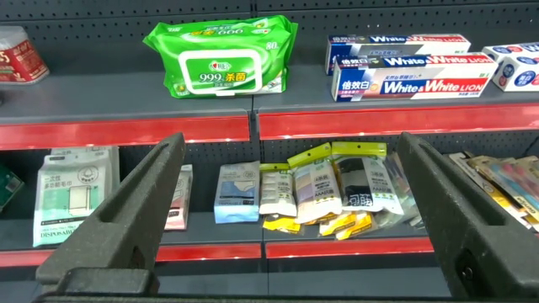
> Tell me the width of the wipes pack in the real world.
around 0.111 metres
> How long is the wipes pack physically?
around 0.185 metres
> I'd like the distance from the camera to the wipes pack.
around 0.388 metres
